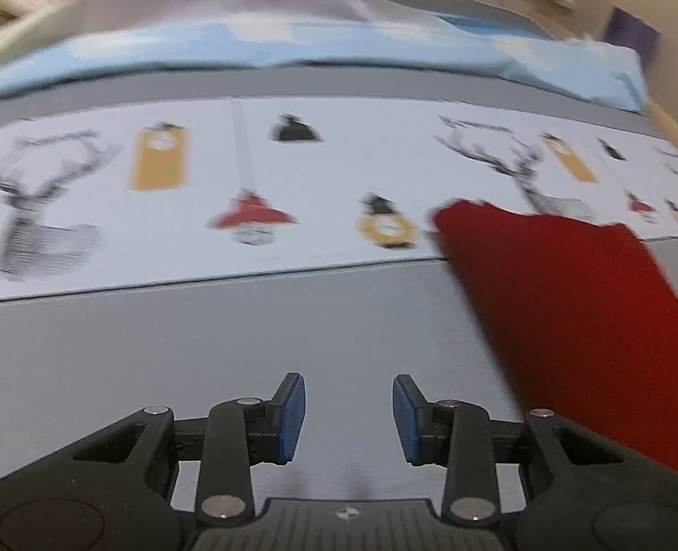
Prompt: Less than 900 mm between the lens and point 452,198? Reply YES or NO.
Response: YES

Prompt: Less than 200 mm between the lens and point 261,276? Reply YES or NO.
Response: NO

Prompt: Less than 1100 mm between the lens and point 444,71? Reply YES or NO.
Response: YES

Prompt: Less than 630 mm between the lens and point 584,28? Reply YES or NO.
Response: NO

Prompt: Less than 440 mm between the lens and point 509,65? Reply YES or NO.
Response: NO

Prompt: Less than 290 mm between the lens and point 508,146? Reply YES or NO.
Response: NO

